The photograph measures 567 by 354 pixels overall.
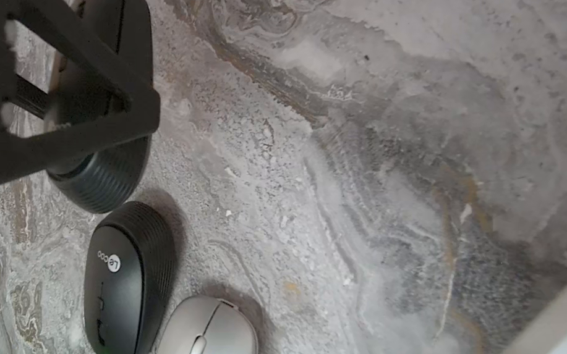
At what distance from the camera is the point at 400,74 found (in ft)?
0.635

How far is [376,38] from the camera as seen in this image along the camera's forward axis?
0.657 feet

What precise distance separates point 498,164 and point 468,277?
41mm

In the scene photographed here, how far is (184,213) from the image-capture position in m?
0.239

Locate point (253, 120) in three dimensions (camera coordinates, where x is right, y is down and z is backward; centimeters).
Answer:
(-1.9, -2.8, -22.5)

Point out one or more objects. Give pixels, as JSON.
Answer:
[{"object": "black mouse", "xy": [117, 42]}]

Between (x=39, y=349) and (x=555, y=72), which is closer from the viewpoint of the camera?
(x=555, y=72)

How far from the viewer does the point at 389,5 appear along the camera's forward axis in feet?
0.656

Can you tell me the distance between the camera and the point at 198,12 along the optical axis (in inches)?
9.94

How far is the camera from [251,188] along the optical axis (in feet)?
0.722

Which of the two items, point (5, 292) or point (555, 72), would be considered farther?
point (5, 292)

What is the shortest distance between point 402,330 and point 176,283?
0.410ft

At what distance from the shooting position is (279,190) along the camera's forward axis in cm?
21.3

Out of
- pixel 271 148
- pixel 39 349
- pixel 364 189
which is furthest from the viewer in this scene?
pixel 39 349

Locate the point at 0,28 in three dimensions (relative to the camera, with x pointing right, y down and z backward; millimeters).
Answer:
(-63, -31, -84)

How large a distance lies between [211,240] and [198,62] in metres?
0.100

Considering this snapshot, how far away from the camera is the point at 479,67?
0.180m

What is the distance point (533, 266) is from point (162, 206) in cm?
18.4
